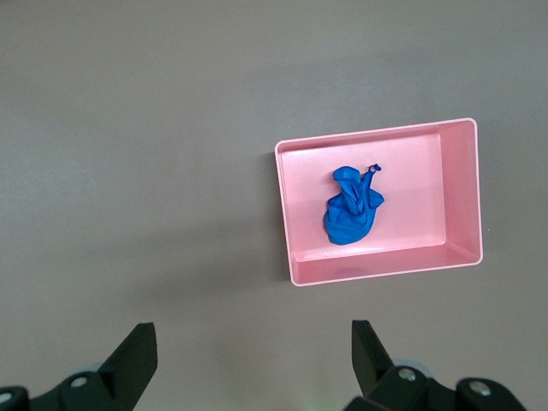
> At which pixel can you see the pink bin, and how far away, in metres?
x=377, y=274, 0.554 metres
